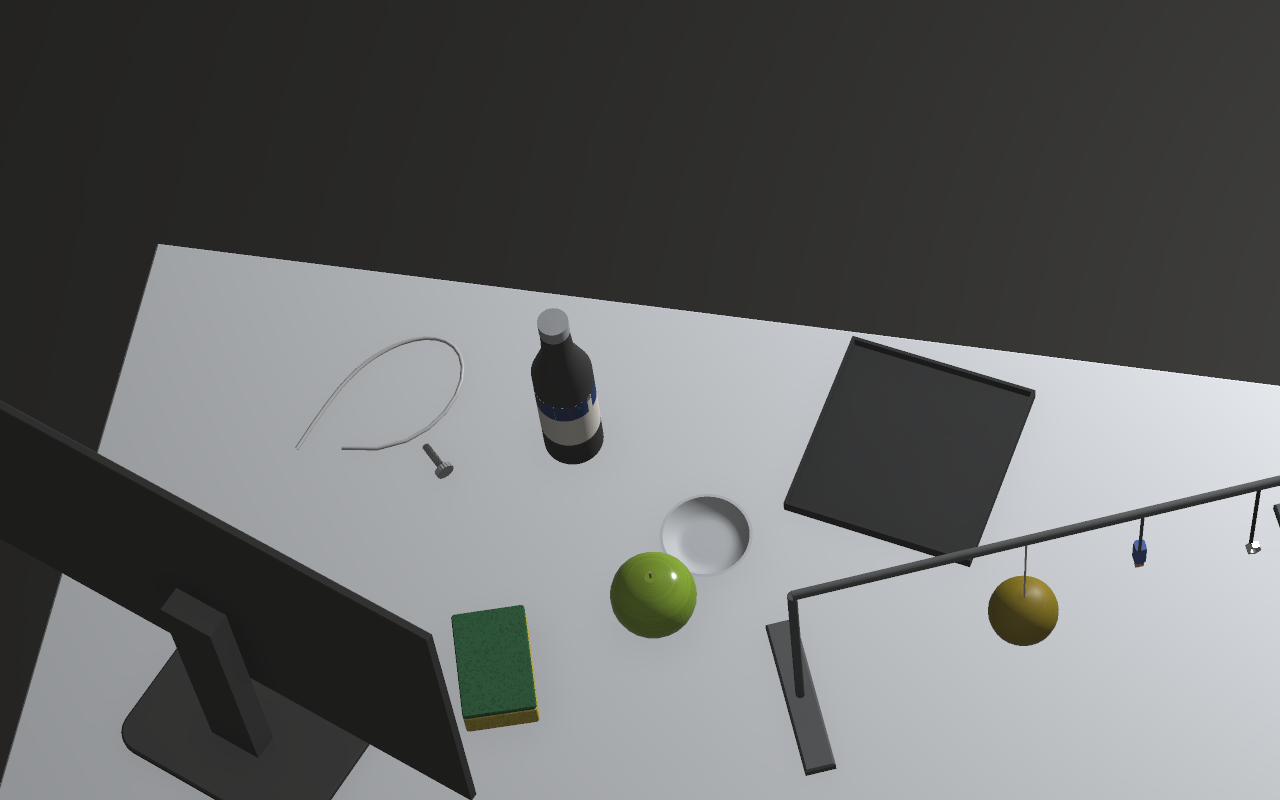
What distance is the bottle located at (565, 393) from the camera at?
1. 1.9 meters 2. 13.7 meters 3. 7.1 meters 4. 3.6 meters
4
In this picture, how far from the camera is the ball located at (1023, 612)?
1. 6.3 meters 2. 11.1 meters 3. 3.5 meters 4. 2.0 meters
3
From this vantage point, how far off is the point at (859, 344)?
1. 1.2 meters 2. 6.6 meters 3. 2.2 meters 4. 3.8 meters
4
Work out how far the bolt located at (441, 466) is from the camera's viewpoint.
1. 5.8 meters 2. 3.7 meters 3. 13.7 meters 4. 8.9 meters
2
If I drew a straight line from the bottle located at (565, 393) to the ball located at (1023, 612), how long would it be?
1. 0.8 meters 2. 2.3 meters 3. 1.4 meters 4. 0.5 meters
4
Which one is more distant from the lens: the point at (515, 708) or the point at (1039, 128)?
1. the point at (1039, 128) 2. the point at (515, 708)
1
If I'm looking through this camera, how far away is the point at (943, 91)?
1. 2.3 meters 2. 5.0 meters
2
